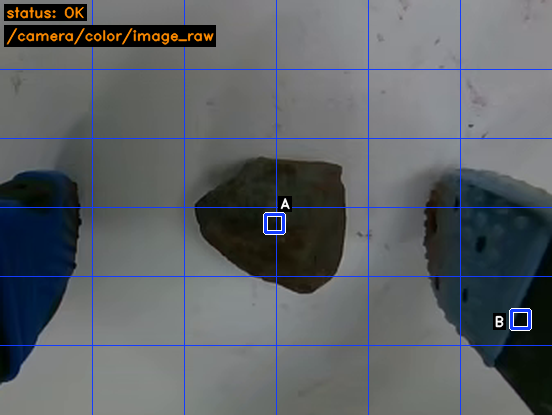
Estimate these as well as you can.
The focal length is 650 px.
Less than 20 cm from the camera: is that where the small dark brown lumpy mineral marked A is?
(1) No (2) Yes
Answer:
(2) Yes
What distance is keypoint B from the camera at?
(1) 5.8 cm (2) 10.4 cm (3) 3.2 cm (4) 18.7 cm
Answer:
(2) 10.4 cm
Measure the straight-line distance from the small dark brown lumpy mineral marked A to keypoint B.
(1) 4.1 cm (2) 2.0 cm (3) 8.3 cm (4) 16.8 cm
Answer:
(1) 4.1 cm
